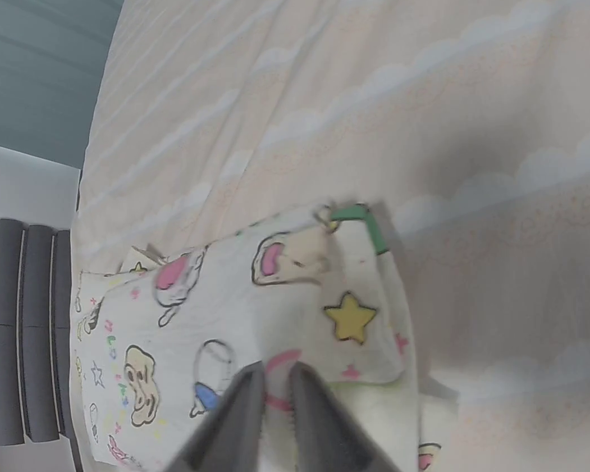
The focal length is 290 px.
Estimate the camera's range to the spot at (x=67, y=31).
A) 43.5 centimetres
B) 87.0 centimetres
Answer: B
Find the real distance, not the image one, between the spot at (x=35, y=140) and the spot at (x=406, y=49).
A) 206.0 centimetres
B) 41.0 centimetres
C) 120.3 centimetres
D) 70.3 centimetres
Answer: A
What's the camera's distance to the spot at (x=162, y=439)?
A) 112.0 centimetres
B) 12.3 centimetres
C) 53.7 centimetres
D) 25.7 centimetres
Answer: B
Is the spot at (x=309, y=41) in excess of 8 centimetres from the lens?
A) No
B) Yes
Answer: B
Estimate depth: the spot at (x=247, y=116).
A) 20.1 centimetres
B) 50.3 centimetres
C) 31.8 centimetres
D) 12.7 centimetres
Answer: A
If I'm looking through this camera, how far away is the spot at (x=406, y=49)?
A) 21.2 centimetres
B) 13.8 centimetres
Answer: B
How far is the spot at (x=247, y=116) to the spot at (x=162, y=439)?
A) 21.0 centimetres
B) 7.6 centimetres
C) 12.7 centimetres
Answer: A
